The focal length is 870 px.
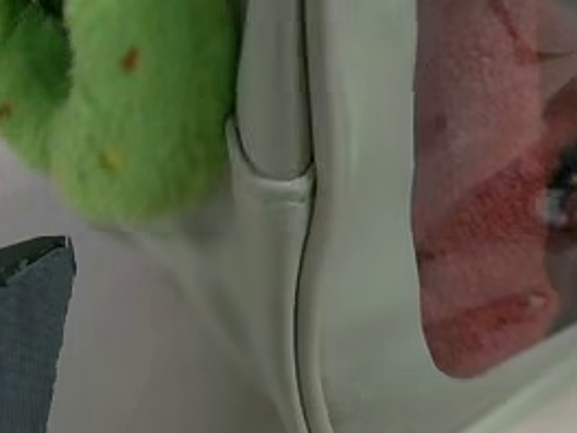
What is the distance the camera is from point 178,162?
0.123m

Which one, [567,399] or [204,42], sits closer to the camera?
[204,42]

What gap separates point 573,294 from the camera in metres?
0.170

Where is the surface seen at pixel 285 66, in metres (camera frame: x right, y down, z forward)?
(0.000, -0.019, 0.108)

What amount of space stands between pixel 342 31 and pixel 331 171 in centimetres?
1.9

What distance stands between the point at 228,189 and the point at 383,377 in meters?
0.043

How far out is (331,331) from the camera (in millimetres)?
130

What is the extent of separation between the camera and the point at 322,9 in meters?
0.103

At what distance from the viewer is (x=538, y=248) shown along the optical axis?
0.160m

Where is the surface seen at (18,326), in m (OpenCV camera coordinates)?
(-0.027, 0.011, 0.086)

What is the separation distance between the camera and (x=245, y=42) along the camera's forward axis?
0.365ft

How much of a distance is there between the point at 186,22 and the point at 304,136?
2.2 centimetres

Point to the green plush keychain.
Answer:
(64, 33)

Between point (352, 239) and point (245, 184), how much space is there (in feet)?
0.058

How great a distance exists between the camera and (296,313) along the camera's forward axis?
126 mm

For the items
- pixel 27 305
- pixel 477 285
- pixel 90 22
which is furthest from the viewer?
pixel 477 285

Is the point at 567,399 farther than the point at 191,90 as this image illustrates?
Yes

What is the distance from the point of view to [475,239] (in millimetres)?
150
